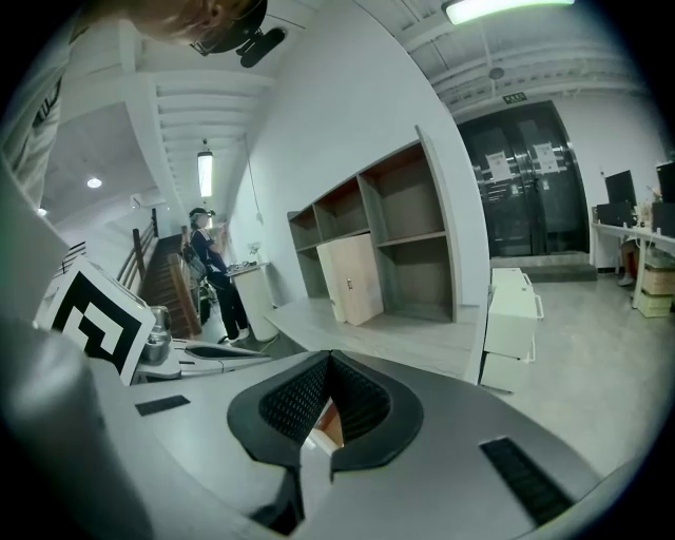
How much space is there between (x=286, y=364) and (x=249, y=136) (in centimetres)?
231.7

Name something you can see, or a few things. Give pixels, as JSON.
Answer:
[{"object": "white cabinet", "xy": [510, 327]}]

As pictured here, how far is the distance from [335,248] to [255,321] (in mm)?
1246

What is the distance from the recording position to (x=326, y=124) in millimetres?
666

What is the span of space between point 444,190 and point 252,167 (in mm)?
1923

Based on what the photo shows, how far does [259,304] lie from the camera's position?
1.380 metres

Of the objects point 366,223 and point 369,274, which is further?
point 366,223

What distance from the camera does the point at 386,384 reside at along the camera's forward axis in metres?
0.065

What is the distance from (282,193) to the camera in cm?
115.7

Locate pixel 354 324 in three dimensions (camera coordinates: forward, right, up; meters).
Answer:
(0.570, 0.070, -0.195)

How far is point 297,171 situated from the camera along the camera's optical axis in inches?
37.00

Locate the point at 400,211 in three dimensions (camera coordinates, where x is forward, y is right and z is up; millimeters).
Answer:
(562, 245, 229)

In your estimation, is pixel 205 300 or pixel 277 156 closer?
pixel 277 156

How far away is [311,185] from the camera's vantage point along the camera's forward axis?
884mm

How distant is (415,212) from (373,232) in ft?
0.557

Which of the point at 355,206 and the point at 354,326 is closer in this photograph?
the point at 354,326

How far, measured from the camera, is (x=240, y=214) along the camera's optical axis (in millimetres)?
2189

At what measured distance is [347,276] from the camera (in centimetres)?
53.2
